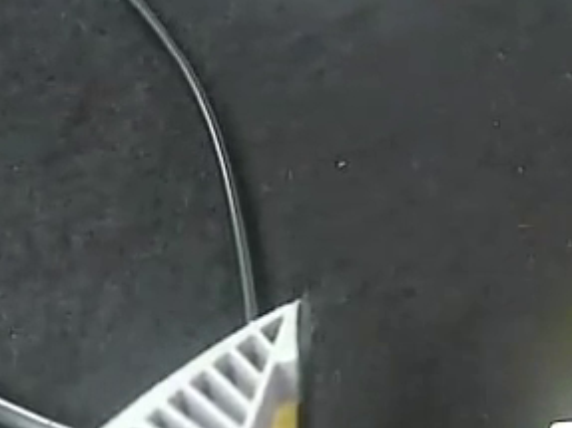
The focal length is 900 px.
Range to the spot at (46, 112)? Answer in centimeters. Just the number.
20.2
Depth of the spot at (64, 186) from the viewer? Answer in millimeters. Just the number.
194
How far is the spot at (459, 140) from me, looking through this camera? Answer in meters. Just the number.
0.202
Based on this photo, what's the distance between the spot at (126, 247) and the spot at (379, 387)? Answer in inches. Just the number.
2.3
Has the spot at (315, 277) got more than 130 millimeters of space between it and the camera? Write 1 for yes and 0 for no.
1
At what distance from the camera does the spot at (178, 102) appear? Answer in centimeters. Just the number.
20.4
